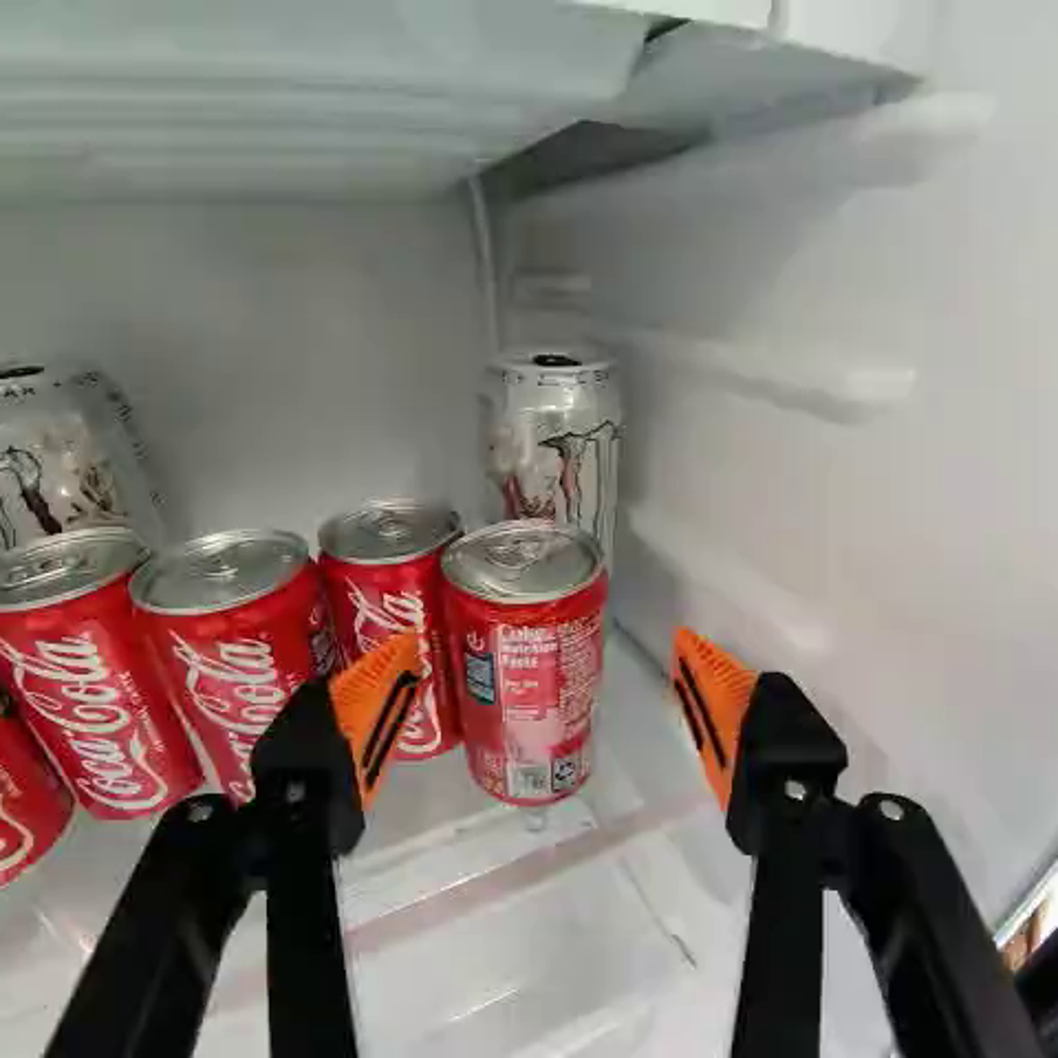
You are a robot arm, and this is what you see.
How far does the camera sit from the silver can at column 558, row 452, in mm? 217 millimeters
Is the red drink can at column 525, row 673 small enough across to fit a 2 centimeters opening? no
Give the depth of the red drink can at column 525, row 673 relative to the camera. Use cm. 17.6 centimeters
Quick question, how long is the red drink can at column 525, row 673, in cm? 11.0 centimeters
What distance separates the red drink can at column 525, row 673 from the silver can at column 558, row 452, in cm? 9.2 centimeters
